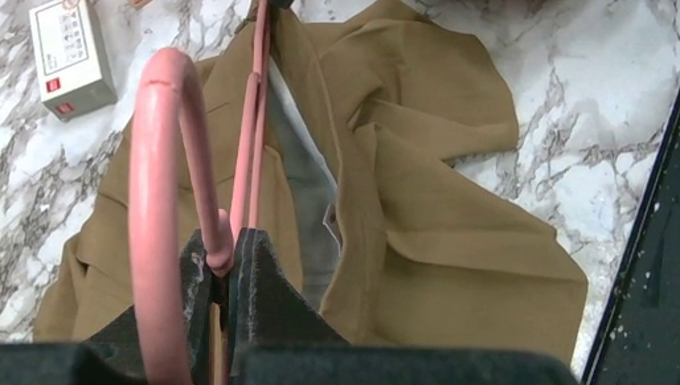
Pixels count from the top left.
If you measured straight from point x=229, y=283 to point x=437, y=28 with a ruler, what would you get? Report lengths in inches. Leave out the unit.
14.8
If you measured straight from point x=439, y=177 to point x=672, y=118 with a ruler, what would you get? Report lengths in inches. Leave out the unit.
6.8
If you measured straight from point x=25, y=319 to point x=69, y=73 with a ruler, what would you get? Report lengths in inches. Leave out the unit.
7.9
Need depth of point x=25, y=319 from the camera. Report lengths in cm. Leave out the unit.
40.6
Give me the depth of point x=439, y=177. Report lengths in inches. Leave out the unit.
15.5
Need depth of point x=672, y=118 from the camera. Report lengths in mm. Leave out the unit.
430
